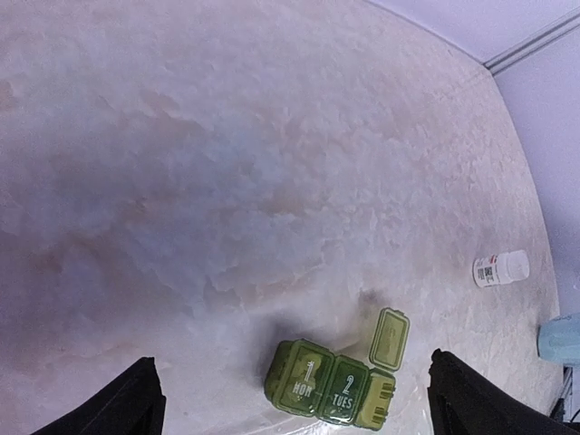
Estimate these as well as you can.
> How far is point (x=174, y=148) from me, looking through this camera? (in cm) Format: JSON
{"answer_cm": 18.0}
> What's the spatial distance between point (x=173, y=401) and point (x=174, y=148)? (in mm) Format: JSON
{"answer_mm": 144}
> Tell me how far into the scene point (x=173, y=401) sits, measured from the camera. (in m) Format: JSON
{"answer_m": 0.143}
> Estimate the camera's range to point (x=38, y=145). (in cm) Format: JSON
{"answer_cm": 13.8}
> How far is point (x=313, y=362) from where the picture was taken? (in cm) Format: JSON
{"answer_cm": 16.3}
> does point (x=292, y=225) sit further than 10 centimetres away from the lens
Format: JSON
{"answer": true}
